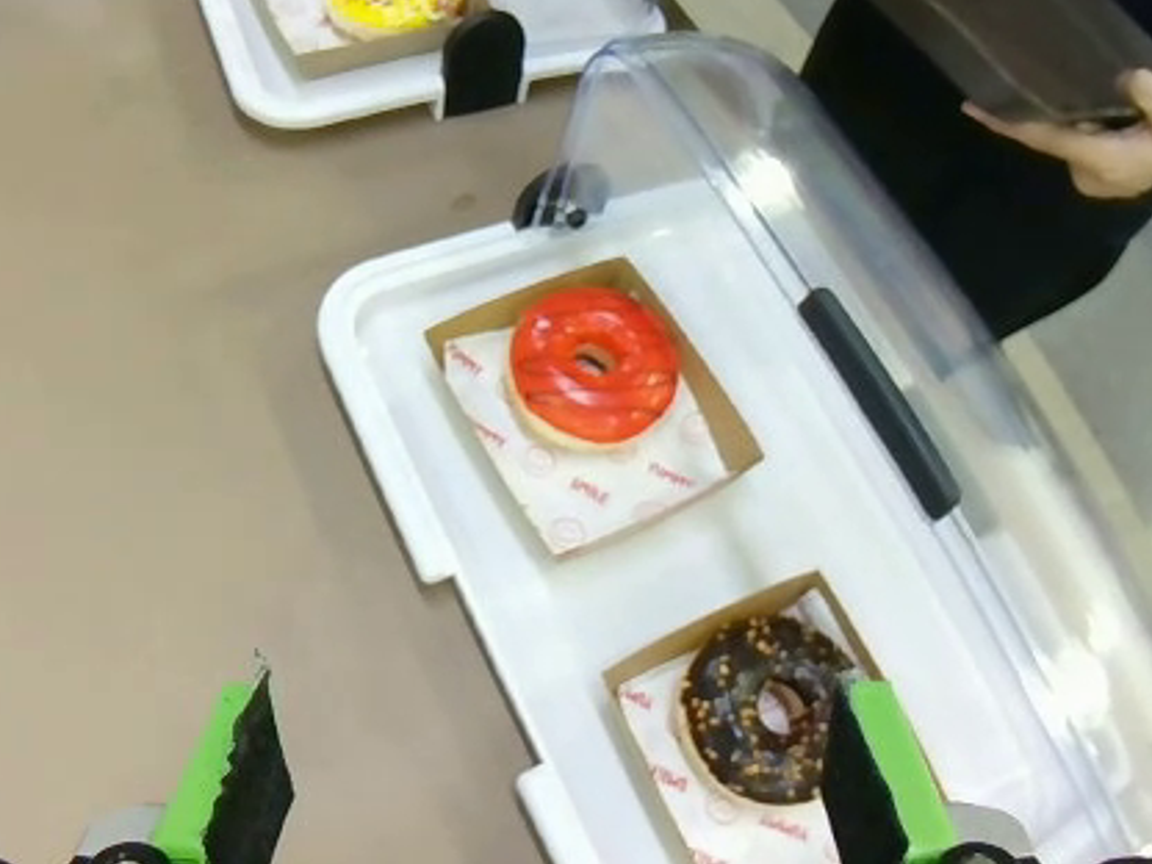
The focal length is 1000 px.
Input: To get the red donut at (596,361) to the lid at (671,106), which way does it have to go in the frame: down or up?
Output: Up
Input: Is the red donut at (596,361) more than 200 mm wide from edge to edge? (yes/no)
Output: No
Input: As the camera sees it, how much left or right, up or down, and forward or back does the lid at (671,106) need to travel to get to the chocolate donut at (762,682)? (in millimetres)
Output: 48 mm right; 257 mm down; 37 mm forward
